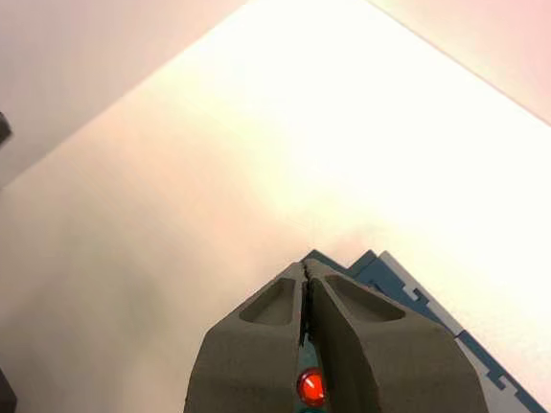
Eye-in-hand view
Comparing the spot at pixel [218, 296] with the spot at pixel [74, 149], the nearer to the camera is the spot at pixel [218, 296].
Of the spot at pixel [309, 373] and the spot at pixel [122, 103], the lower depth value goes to the spot at pixel [309, 373].
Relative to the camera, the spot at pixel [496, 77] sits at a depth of 52.3 cm.
